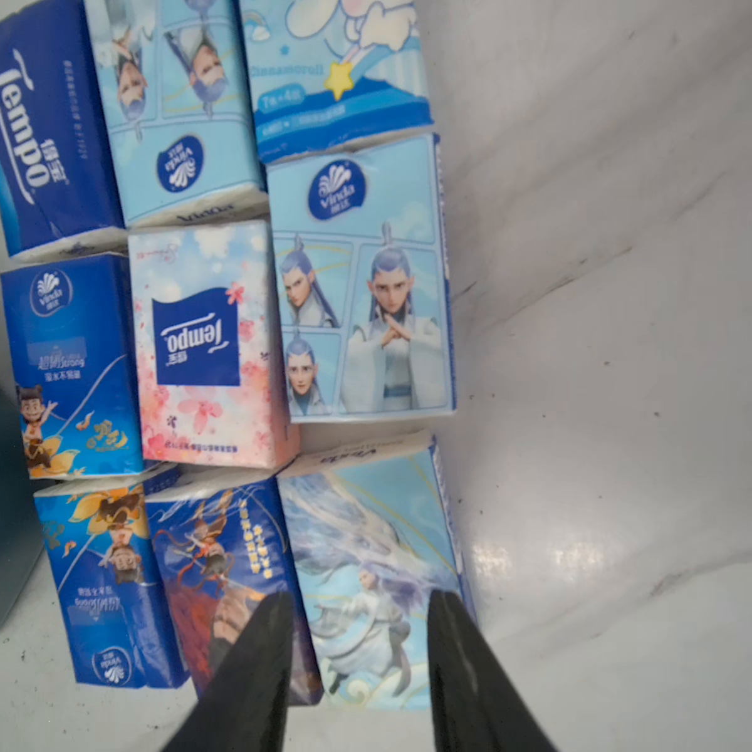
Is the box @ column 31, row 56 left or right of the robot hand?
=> Left, judging by the image.
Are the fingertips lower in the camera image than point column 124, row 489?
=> Yes.
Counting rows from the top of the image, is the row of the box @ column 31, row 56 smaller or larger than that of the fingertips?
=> The row number is smaller for the box @ column 31, row 56.
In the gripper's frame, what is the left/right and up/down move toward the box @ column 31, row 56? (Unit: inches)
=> Move the gripper 4.3 inches to the left and 4.5 inches up.
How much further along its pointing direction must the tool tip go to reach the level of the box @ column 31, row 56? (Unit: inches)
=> The box @ column 31, row 56: 4.2 inches.
